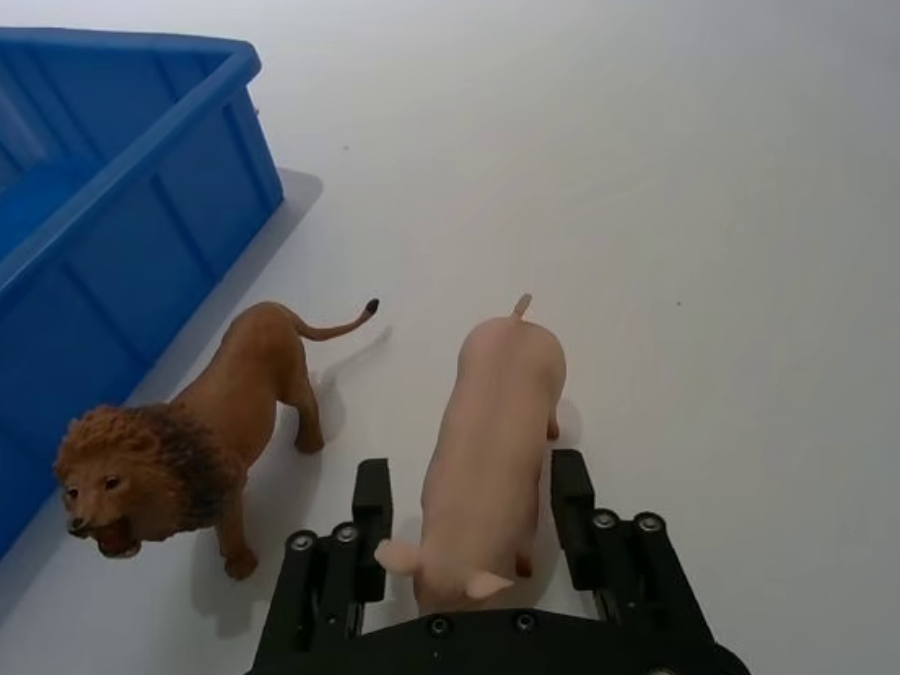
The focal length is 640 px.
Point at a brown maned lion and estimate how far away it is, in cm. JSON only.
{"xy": [196, 443], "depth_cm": 15.0}
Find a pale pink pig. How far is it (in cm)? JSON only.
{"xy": [489, 443], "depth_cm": 16.1}
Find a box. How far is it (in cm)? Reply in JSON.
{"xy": [100, 251], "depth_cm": 20.8}
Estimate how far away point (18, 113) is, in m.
0.329
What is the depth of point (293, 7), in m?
0.456
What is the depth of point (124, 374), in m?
0.232
